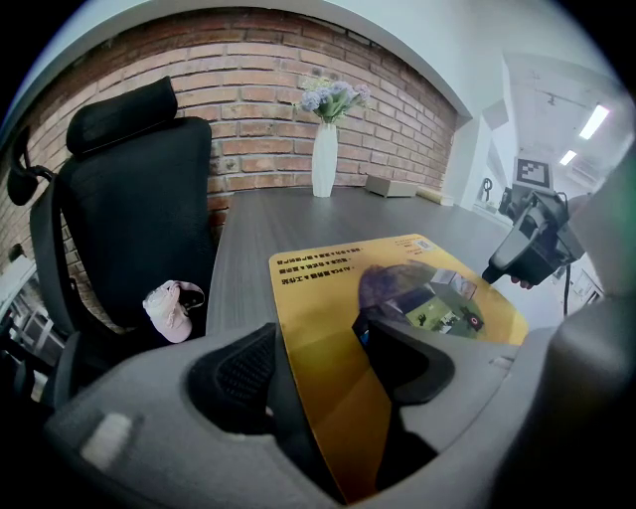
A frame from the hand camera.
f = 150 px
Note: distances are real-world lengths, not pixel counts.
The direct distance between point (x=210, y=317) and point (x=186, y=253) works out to 367 mm.
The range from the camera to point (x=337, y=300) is 136 mm.
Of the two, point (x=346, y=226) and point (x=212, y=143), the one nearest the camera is point (x=346, y=226).
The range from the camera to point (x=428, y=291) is 147 mm.
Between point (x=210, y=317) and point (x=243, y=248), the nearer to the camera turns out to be point (x=210, y=317).
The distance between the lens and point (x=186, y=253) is 337 mm.
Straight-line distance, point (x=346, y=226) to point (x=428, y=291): 177 mm.
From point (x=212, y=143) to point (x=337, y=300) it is 565 mm.
